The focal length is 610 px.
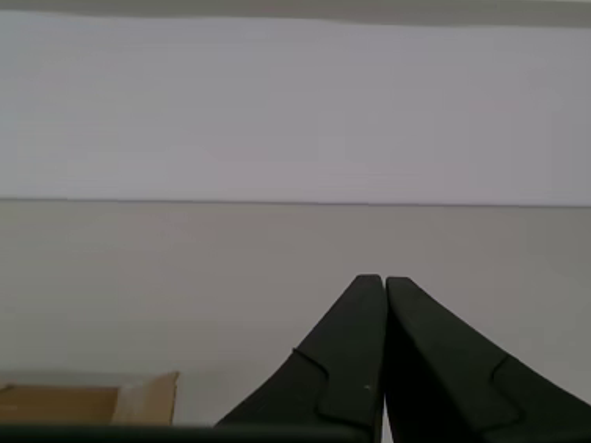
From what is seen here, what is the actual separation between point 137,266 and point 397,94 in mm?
340

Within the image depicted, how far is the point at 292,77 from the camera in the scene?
62.8 cm

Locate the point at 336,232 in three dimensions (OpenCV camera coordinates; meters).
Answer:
(0.049, 0.012, 0.717)

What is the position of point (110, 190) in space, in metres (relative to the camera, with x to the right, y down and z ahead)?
(-0.221, -0.039, 0.742)

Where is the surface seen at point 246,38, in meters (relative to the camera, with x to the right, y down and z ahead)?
(-0.047, -0.181, 0.596)

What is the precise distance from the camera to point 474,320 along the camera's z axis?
633mm

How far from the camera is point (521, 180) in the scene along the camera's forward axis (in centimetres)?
72.4

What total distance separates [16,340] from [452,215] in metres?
0.49

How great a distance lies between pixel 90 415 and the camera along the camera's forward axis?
0.50m

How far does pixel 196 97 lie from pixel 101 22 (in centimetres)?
11.9

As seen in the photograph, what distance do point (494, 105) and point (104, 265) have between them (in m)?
0.46

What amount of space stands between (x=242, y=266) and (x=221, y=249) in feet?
0.11

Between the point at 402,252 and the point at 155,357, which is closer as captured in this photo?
the point at 155,357

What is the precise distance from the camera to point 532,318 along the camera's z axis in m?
0.64

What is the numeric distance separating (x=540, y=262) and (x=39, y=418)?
527 mm

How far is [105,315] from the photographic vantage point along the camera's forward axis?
0.64 m

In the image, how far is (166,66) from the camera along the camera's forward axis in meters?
0.62

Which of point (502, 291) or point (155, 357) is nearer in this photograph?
point (155, 357)

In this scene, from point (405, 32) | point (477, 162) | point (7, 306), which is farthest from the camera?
point (477, 162)

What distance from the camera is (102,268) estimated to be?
68.2cm

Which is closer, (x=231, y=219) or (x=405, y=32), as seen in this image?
(x=405, y=32)

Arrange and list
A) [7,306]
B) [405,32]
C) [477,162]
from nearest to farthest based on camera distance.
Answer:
[405,32] < [7,306] < [477,162]

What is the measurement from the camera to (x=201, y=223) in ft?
2.38
